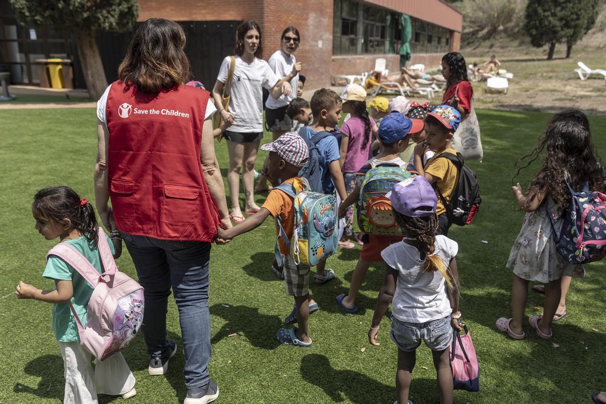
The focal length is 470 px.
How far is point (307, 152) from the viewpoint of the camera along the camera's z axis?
297cm

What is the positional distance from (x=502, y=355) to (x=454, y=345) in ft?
2.62

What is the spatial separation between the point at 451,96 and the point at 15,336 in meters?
4.56

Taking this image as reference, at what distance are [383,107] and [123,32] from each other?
1251cm

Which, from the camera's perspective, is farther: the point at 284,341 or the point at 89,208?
the point at 284,341

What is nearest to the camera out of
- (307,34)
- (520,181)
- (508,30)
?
(520,181)

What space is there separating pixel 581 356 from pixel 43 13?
601 inches

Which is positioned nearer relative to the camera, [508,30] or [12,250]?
[12,250]

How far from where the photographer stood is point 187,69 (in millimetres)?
2396

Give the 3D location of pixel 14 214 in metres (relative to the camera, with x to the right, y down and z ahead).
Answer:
(-3.46, 0.15, 5.59)

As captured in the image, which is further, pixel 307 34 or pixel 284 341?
pixel 307 34

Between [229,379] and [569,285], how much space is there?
3018 mm

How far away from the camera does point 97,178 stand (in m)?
2.44

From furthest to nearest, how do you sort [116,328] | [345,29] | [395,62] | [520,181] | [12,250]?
[395,62] > [345,29] > [520,181] > [12,250] > [116,328]

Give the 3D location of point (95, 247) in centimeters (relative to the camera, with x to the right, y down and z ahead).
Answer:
(-111, 24, 249)

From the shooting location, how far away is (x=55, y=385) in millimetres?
2836

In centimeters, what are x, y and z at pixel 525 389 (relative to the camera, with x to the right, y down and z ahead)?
(138, 116, 289)

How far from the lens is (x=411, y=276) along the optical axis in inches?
94.0

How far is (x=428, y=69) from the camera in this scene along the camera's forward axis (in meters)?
36.3

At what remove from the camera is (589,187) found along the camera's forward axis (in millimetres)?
3053

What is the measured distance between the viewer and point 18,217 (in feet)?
18.1

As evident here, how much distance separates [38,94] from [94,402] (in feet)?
61.7

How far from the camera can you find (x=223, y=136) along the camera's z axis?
5.35 metres
